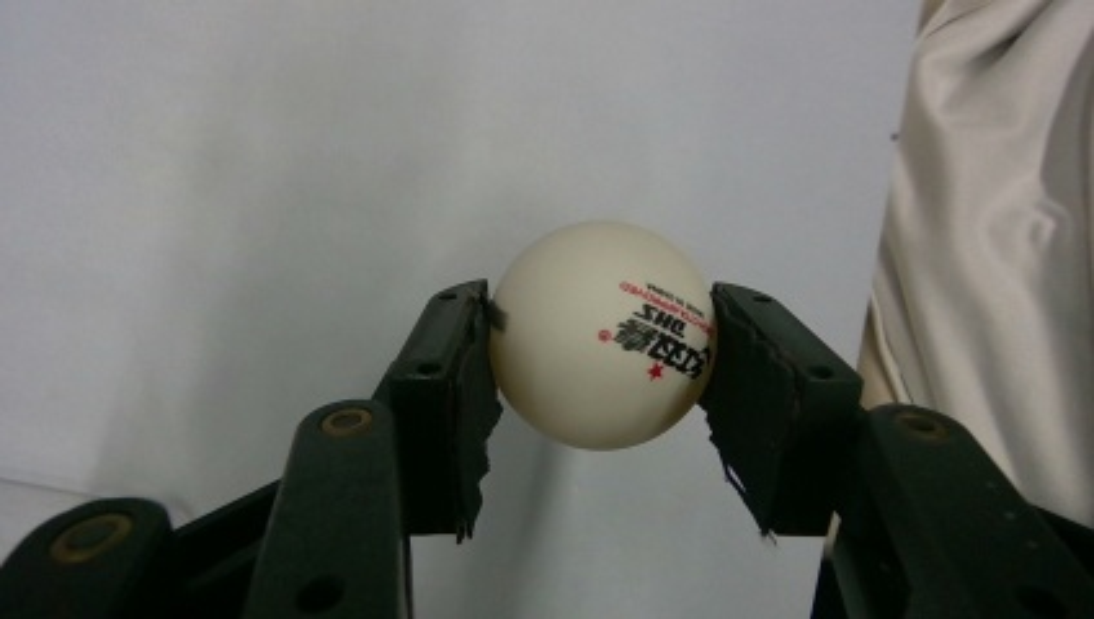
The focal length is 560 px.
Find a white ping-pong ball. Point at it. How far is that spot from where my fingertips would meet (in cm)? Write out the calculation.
Where the fingertips would meet: pixel (594, 347), depth ~ 11.4 cm
White ping-pong ball: pixel (602, 331), depth ~ 8.2 cm
Ahead = object depth - fingertip depth = 8.2 - 11.4 = -3.2 cm
Right of the fingertips ~ -0.1 cm
Down from the fingertips ~ -0.4 cm
Straight-line distance = sqrt(ahead**2 + right**2 + down**2) = sqrt((-3.2)**2 + (-0.1)**2 + (-0.4)**2) = 3.2 cm
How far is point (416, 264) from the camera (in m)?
0.156
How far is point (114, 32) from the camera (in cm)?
15.1
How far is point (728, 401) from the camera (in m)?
0.090
